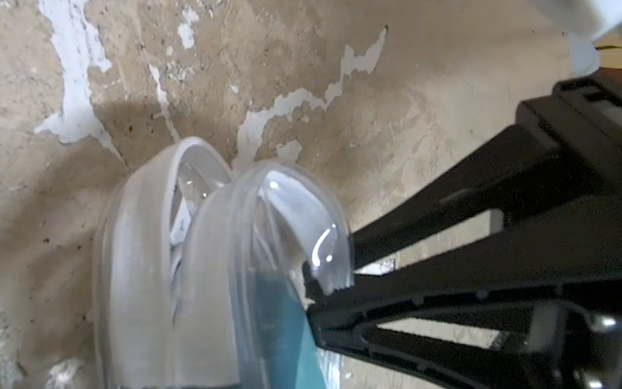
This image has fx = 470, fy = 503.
What's the distance to the spot at pixel (393, 141) from the camera position?
A: 26.7cm B: 67.3cm C: 42.4cm
A: 26.7cm
What's the distance to the spot at pixel (467, 277) from the camera position?
A: 6.5cm B: 1.5cm C: 3.1cm D: 13.4cm
D: 13.4cm
What's the distance to the spot at pixel (347, 55) from the camera position?
A: 5.9cm B: 3.0cm C: 23.4cm D: 11.7cm
C: 23.4cm
